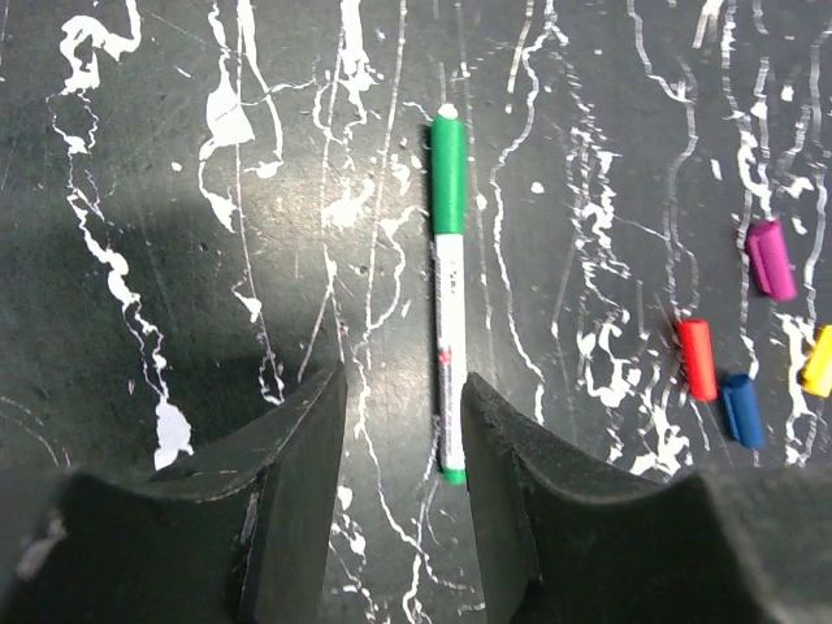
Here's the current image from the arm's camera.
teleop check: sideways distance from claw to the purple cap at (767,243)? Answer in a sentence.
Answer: The left/right gap between the gripper fingers and the purple cap at (767,243) measures 0.179 m right.
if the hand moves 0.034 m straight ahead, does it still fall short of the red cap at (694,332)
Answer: Yes
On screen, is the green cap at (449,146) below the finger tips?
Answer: No.
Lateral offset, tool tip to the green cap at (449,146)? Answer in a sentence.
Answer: The arm's lateral step to align the jaws with the green cap at (449,146) is 0.016 m right.
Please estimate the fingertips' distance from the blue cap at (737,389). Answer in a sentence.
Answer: The gap from the gripper tips to the blue cap at (737,389) is around 0.201 m.
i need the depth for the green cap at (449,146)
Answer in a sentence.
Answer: The green cap at (449,146) has a depth from the camera of 0.183 m.
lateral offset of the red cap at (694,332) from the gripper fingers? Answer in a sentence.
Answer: The horizontal offset in the image from the tool tip to the red cap at (694,332) is 0.137 m right.
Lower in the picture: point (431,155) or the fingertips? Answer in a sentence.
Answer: In the picture, the fingertips appear lower than point (431,155).
